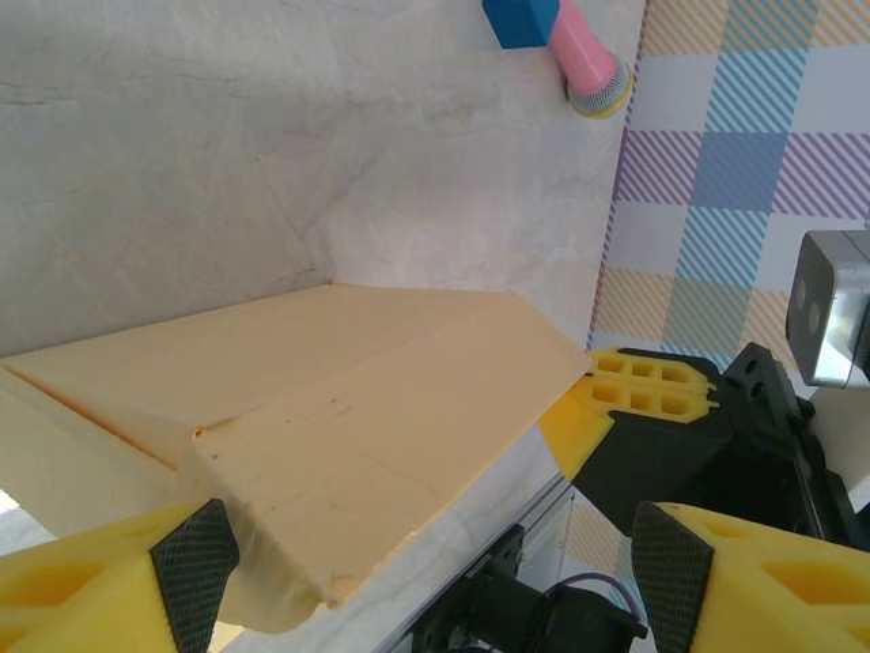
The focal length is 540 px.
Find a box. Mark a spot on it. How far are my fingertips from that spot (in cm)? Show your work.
Where the fingertips would meet: pixel (431, 530), depth ≈ 9.3 cm
Box: pixel (314, 434), depth ≈ 11.6 cm
Ahead = object depth - fingertip depth = 11.6 - 9.3 = 2.3 cm
Right of the fingertips ≈ -2.5 cm
Down from the fingertips ≈ -1.2 cm
Distance = √(ahead² + right² + down²) = √(2.3² + (-2.5)² + (-1.2)²) = 3.6 cm
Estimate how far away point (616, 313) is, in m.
0.720
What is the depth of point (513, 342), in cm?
19.0
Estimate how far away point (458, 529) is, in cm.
46.4
